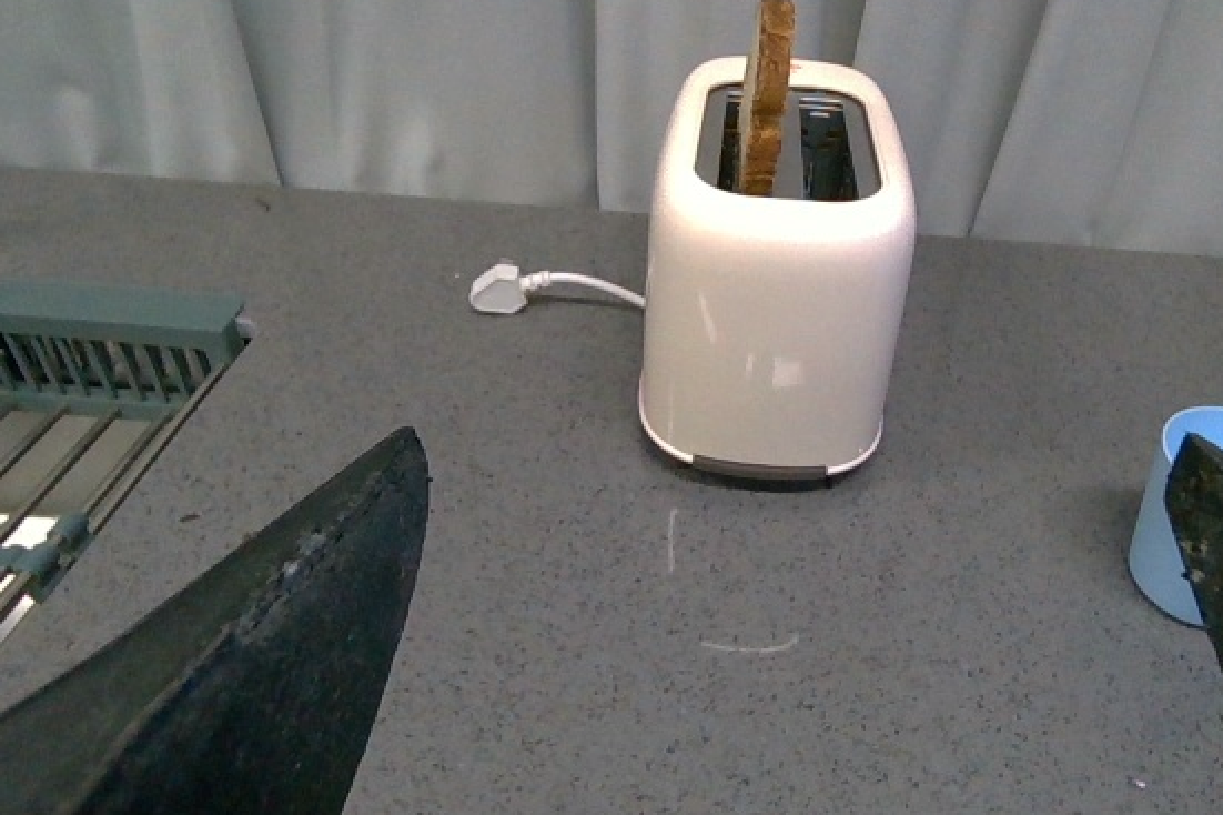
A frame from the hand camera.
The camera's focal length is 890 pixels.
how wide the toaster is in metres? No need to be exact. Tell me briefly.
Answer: The toaster: about 0.12 m.
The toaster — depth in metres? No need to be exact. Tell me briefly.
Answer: 0.41 m, roughly.
